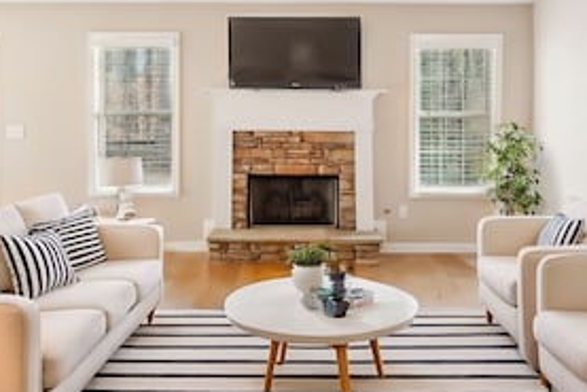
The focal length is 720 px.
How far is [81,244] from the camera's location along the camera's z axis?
438cm

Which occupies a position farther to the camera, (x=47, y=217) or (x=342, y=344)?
(x=47, y=217)

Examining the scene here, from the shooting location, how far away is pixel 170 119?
22.5 feet

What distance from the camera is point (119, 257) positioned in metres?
4.69

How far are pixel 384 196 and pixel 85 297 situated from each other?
3745mm

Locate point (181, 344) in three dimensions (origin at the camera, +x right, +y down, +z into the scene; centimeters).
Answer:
(-66, 85, 433)

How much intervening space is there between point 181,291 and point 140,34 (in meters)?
2.57

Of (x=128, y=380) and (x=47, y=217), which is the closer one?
(x=128, y=380)

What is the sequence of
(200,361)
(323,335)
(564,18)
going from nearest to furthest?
(323,335)
(200,361)
(564,18)

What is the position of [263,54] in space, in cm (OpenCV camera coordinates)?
(-28, -134, 660)

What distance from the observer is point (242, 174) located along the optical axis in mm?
6797

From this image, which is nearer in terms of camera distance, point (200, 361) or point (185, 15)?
point (200, 361)

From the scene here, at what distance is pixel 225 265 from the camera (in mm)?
6443

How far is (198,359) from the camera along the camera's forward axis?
408cm

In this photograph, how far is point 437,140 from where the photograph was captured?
272 inches

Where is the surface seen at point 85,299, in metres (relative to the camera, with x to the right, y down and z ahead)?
(-1.04, 0.51, 3.69)

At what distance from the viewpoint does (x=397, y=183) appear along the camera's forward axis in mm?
6876

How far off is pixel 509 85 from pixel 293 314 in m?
4.15

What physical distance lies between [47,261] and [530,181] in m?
4.29

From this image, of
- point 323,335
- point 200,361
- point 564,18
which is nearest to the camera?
point 323,335

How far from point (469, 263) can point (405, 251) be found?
68cm

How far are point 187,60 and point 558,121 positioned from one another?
134 inches

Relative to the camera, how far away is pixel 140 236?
15.4ft
